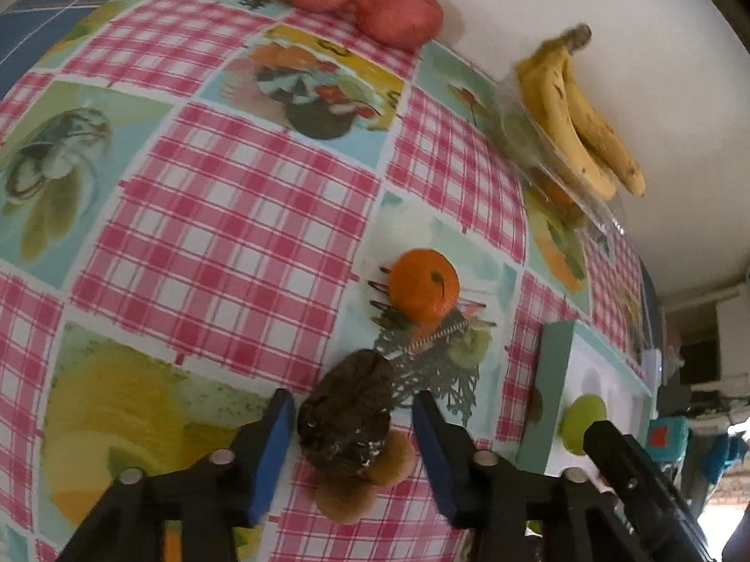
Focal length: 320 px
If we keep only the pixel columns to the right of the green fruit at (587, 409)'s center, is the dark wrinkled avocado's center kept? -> no
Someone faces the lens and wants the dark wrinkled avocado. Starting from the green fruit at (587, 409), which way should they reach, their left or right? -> right
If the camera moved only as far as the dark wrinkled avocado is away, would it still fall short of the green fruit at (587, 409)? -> yes
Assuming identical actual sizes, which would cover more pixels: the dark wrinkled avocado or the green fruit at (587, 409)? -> the dark wrinkled avocado
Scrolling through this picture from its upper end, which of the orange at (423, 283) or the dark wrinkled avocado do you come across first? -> the orange
